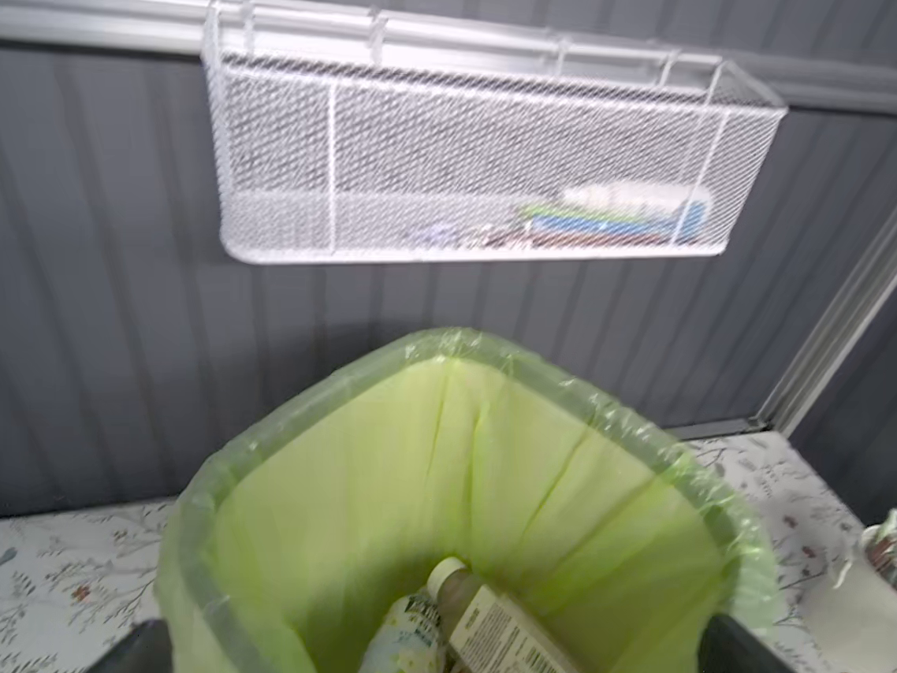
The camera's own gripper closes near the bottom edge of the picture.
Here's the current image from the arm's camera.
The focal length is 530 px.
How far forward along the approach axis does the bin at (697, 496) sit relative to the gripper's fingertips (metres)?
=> 0.17 metres from the fingertips.
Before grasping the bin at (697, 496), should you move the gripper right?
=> Yes.
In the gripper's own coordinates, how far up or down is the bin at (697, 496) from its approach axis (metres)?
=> It's 0.12 metres down.
